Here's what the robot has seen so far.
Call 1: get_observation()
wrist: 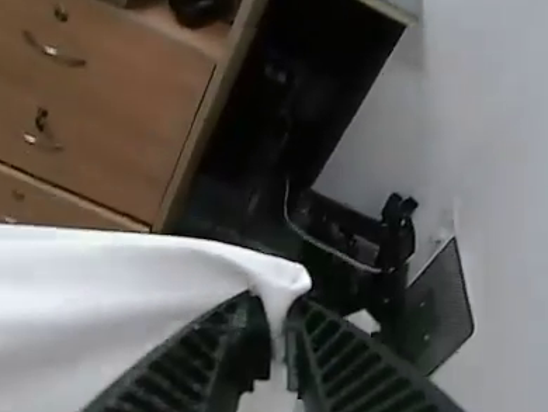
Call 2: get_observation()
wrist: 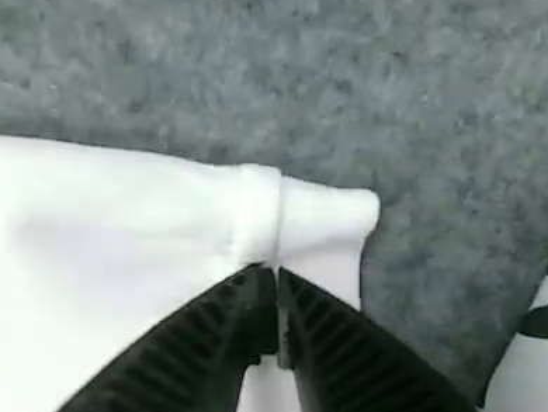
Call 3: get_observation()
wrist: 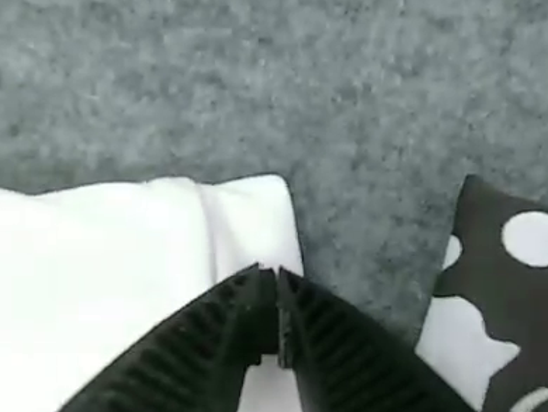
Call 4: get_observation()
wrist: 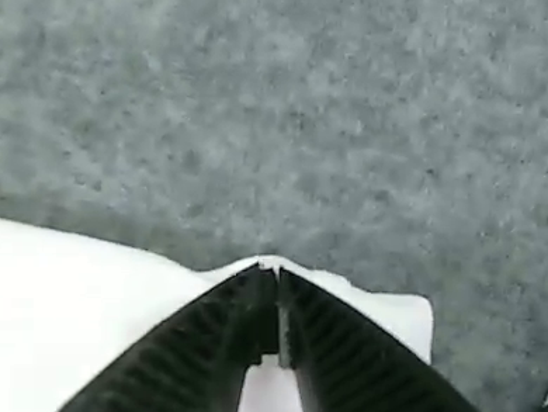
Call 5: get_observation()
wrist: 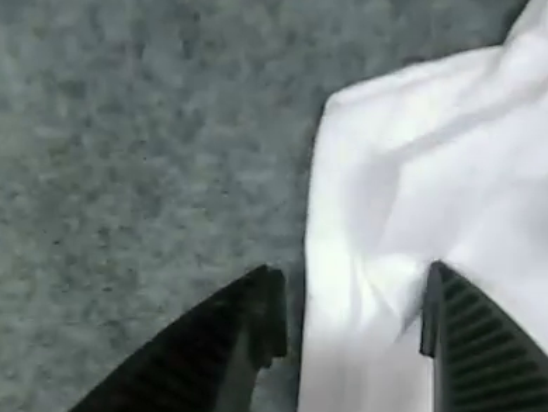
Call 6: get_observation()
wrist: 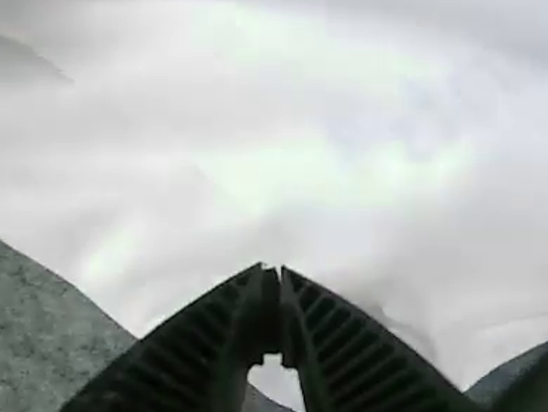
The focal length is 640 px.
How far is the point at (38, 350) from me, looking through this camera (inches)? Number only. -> 8.4
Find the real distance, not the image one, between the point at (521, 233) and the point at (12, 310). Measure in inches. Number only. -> 6.1
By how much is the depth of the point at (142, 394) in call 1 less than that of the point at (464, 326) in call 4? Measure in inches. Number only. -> 1.8
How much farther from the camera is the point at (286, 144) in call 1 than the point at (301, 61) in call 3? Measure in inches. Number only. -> 50.6
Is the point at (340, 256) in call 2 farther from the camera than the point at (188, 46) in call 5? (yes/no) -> yes
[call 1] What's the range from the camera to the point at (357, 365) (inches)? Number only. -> 4.0
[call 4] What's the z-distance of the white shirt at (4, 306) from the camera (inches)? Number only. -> 5.1
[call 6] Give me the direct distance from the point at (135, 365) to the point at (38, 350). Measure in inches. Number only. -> 5.0
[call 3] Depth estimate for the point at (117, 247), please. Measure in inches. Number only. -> 4.8
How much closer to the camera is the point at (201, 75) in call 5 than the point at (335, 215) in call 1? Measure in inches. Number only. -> 55.2
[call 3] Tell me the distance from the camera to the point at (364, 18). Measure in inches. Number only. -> 4.8
